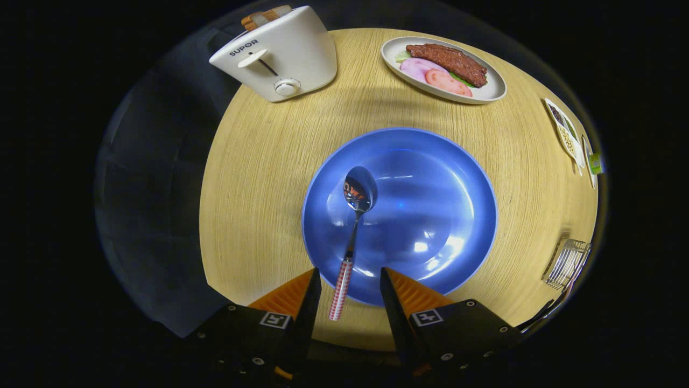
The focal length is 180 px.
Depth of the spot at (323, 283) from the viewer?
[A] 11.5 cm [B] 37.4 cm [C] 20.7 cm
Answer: C
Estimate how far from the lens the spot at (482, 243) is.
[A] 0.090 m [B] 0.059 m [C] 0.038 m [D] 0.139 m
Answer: D
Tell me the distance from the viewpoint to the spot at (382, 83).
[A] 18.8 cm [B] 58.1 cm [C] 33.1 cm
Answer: A
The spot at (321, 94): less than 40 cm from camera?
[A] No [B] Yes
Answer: B
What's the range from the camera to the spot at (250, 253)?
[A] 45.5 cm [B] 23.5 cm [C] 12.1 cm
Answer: B
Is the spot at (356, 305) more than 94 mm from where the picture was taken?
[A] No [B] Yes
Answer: B
